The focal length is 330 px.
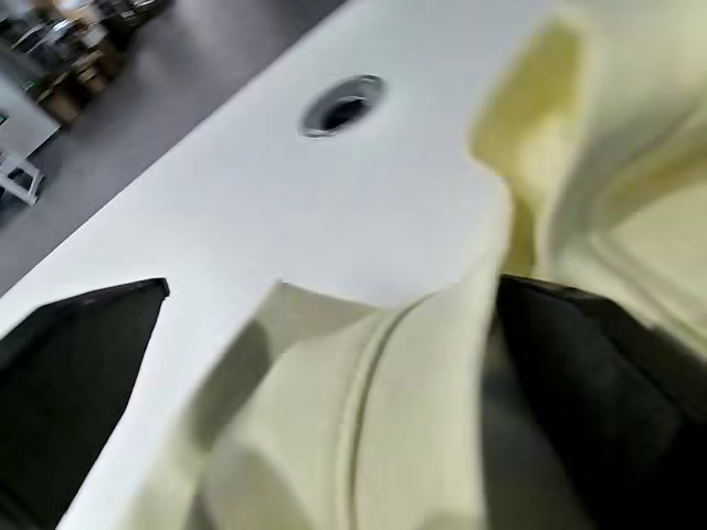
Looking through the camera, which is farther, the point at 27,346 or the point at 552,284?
the point at 552,284

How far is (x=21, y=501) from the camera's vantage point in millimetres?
50

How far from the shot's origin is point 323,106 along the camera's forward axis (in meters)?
0.255

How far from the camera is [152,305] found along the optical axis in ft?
0.310

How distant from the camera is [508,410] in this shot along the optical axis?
3.15 inches

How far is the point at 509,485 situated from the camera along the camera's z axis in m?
0.074

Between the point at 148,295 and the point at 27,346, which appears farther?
the point at 148,295

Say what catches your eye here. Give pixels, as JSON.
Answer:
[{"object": "T-shirt", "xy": [365, 443]}]

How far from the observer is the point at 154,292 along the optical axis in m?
0.096

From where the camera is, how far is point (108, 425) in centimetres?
7.4

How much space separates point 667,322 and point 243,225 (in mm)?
206

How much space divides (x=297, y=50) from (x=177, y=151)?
0.148m

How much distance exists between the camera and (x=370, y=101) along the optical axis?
0.237 m

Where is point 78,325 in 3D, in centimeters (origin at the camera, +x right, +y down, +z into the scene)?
(-5.4, 0.9, 6.5)

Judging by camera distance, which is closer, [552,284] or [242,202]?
[552,284]

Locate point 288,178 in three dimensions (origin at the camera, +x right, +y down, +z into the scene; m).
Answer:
(-0.044, -0.070, 0.226)

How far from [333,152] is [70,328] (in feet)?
0.624

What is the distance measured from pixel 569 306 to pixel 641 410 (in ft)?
0.067
